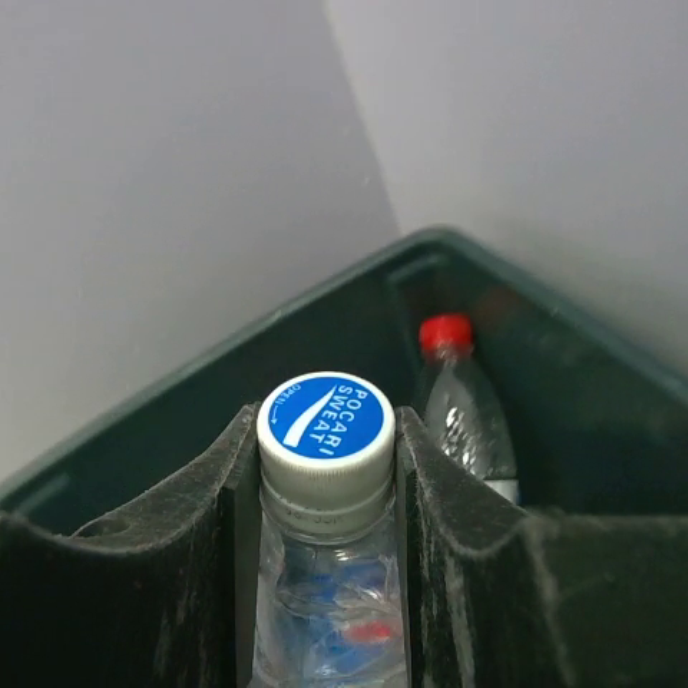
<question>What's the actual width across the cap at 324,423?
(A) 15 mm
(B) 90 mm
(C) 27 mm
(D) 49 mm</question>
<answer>C</answer>
